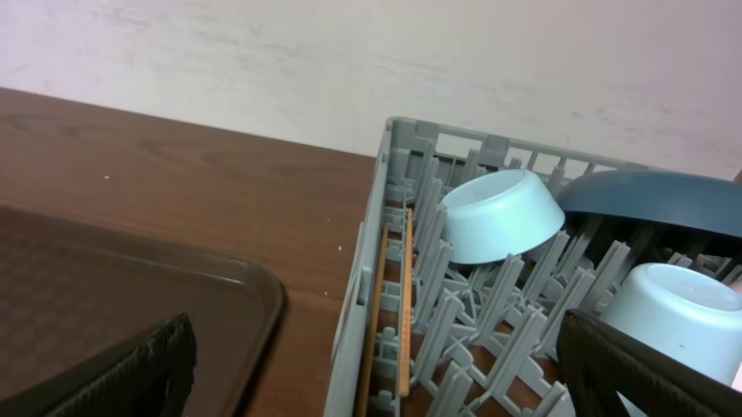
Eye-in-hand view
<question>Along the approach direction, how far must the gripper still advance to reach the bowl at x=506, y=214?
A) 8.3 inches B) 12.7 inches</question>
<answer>A)</answer>
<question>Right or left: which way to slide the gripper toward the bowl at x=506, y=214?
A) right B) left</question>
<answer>A)</answer>
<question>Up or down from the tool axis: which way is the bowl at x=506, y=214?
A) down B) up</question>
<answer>A)</answer>
